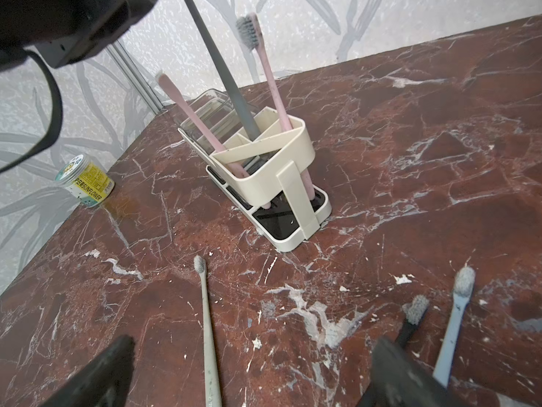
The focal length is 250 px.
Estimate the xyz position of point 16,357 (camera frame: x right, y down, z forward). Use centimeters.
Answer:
(-38.9, 21.9, 34.4)

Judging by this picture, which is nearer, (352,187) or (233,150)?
(233,150)

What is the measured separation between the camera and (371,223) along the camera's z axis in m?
0.271

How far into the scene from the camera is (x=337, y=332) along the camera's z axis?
221mm

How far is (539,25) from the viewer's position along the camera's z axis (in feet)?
1.167

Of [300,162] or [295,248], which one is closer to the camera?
[300,162]

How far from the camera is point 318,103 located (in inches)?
17.49

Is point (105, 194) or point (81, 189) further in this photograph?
point (105, 194)

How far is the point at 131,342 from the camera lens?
89 millimetres

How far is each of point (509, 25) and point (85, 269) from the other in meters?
0.743

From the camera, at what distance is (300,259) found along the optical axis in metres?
0.275

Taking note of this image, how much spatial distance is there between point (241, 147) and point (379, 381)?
0.197 metres

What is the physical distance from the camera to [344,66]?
1.591ft

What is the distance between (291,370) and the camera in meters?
0.215

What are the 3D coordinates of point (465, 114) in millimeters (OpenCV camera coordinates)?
(226, -97, 312)

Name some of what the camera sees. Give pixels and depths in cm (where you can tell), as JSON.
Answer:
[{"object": "grey toothbrush", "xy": [230, 77]}, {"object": "toothbrush holder", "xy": [287, 149], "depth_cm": 21.4}]

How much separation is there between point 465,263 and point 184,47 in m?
0.695

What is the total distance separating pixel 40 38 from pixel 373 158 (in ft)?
1.050
